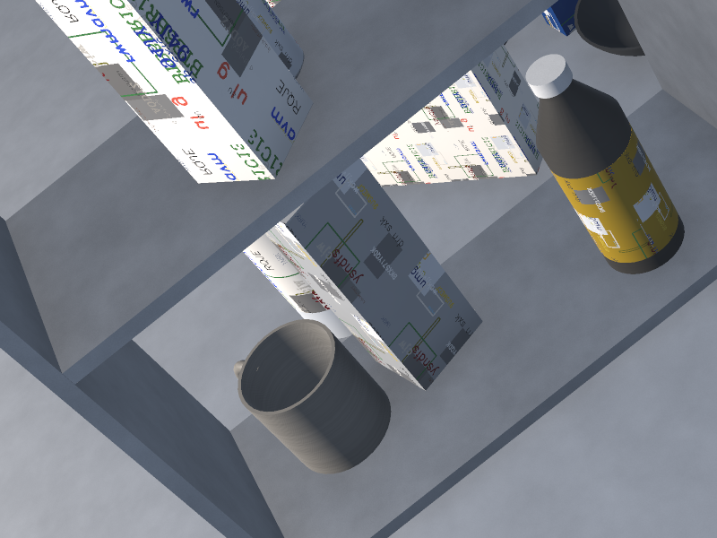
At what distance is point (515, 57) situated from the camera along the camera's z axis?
1294 mm

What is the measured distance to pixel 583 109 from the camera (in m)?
0.932

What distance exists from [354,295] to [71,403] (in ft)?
0.808

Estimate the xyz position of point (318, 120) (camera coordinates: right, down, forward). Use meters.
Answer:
(-0.025, -0.094, 0.844)

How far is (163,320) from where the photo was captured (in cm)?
132.1

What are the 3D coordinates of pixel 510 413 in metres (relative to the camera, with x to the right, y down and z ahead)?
(0.116, 0.110, 1.012)

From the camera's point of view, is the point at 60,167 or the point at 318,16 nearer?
the point at 318,16

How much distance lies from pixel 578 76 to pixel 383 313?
35.6 cm

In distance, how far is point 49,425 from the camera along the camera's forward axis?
1.310m

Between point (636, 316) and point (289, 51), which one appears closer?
point (289, 51)

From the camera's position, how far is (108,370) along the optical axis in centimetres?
92.6

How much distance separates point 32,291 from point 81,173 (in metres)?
0.106

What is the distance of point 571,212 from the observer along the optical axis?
1.110m

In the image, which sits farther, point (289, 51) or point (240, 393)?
point (240, 393)

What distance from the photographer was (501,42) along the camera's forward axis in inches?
32.14

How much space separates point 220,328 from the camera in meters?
1.268

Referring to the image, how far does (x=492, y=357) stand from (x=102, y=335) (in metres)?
0.356
